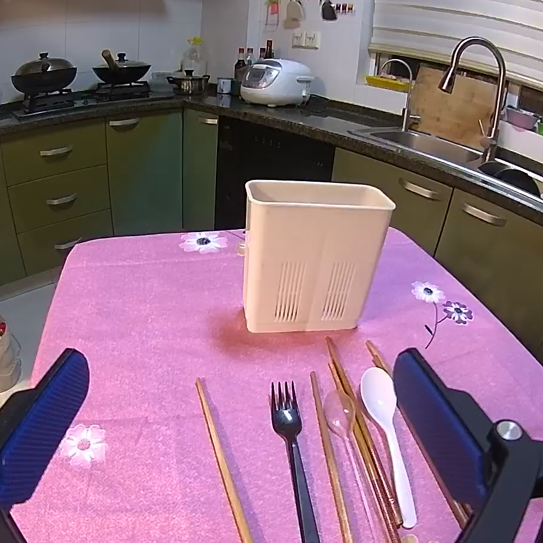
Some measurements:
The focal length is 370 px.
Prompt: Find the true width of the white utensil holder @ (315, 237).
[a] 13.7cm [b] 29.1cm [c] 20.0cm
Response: [a] 13.7cm

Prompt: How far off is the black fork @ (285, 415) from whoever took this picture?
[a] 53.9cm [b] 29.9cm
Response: [b] 29.9cm

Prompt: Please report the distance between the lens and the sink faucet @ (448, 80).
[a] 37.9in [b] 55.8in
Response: [a] 37.9in

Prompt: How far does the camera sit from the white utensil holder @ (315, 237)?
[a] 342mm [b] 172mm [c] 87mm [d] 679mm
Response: [a] 342mm

